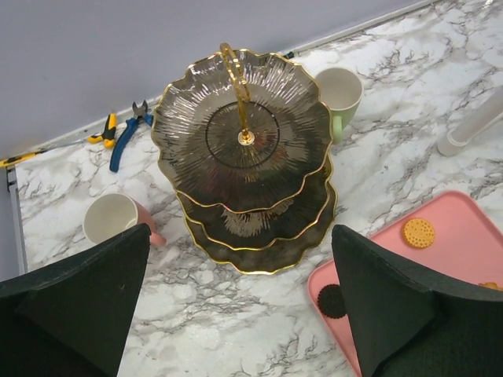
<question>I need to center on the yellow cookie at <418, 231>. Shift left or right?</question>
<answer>right</answer>
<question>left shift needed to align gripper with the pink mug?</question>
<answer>yep</answer>
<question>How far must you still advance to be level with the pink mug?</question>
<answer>~209 millimetres</answer>
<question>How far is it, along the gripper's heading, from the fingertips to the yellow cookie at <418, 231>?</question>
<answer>~181 millimetres</answer>
